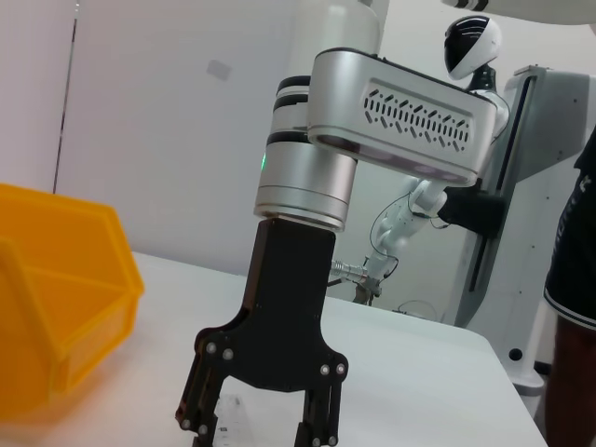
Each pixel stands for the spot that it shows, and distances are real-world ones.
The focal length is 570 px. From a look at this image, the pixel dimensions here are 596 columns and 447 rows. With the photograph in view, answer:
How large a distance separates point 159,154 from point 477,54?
1.407 metres

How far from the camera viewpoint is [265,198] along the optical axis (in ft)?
0.927

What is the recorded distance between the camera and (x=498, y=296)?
1.933m

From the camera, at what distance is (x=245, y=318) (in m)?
0.275

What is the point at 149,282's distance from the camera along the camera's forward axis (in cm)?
64.7

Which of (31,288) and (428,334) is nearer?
(31,288)

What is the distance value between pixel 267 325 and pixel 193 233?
1.719ft

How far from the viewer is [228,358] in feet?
0.892

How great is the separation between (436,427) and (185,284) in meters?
0.334

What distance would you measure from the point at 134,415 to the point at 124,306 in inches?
2.97

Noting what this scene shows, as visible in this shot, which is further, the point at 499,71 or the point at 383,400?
the point at 499,71

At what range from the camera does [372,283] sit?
76.74 inches

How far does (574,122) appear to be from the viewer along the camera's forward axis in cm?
179.3

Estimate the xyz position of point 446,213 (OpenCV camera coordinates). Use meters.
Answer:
(0.518, -0.042, 1.904)

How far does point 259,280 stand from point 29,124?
1.802 ft

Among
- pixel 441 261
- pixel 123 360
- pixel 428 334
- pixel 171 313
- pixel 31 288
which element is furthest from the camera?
pixel 441 261

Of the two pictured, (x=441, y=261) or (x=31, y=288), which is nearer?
(x=31, y=288)

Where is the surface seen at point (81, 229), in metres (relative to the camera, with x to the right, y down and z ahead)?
(-0.159, 0.003, 0.431)

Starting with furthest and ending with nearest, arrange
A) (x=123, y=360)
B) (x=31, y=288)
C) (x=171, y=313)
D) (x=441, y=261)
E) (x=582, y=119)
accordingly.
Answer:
(x=441, y=261) → (x=582, y=119) → (x=171, y=313) → (x=123, y=360) → (x=31, y=288)

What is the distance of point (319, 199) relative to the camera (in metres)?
0.277

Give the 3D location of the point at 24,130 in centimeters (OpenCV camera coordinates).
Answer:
(-32.4, -11.6, 69.6)

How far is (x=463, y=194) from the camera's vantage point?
187.2 cm

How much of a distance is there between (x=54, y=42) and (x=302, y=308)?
598mm
